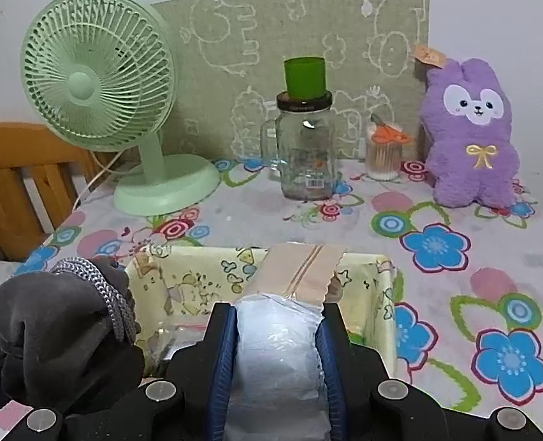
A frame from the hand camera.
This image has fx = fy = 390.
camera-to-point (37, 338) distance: 97 mm
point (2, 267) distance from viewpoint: 628 mm
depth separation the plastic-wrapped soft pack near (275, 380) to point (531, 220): 341 mm
